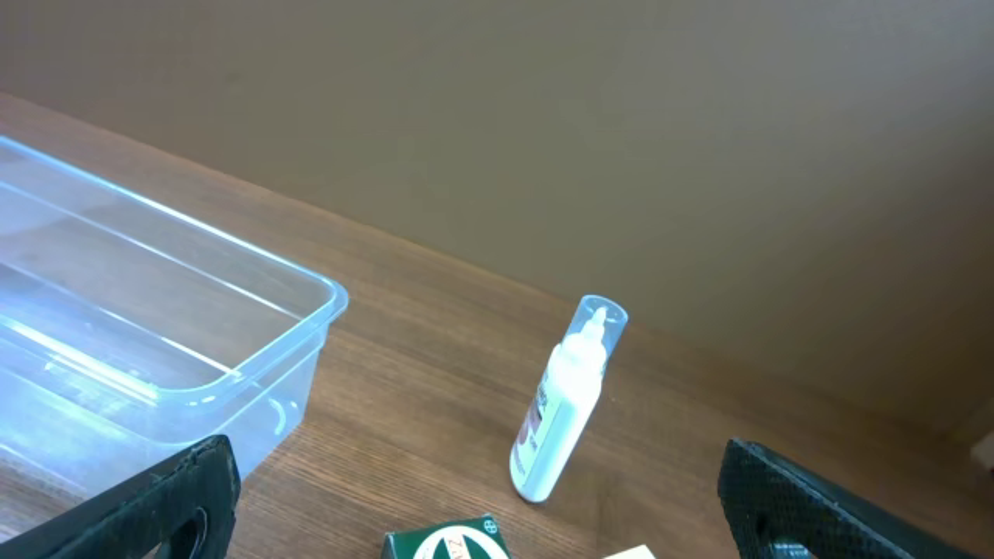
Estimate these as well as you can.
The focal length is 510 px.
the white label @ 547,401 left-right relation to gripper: Right
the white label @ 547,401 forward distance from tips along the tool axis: 7 inches
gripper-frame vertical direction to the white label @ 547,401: Down
